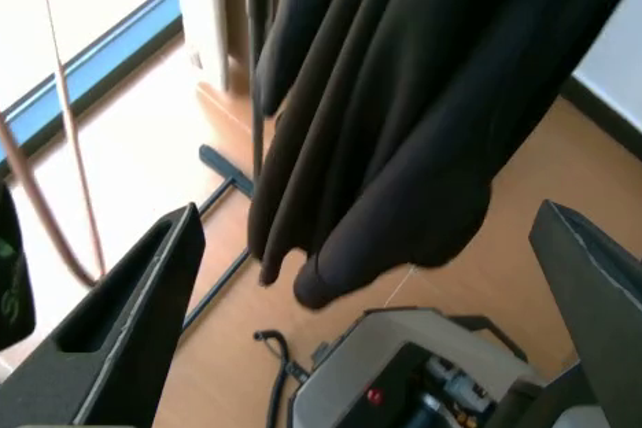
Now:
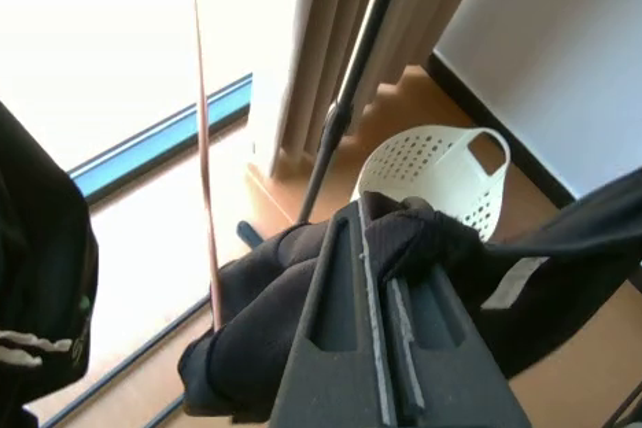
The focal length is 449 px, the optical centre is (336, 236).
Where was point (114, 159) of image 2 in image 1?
[46, 99]
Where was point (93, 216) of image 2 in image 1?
[39, 165]
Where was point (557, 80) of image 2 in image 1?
out of view
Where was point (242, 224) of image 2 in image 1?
[203, 147]
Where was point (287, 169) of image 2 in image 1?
[243, 81]
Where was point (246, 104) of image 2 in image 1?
[183, 13]
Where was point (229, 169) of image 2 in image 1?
[181, 93]
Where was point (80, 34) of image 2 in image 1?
out of view
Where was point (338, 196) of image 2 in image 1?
hidden
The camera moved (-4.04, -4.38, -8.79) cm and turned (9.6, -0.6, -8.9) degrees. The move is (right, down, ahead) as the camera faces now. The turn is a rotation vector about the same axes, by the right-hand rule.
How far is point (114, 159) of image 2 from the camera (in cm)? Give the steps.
Match in image 1: (46, 99)
Lens distortion: small
Corrected for the turn = (46, 99) rotated by (-9.6, 0.6, 8.9) degrees = (83, 138)
Disparity in x = 83 − 114 = -31 px
Pixels from centre = 83 − 336 = -253 px
Depth = (focal length × move right − pixels from centre × move ahead) ÷ disparity = (449 × (-4.04) − (-253) × (-8.79)) ÷ (-31) = (-1813.96 − 2223.87) ÷ (-31) = -4037.83 ÷ (-31) = 130.3 cm
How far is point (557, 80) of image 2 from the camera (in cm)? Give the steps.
Match in image 1: out of view, so can't triangulate
Depth by eye ≈ 132.6 cm
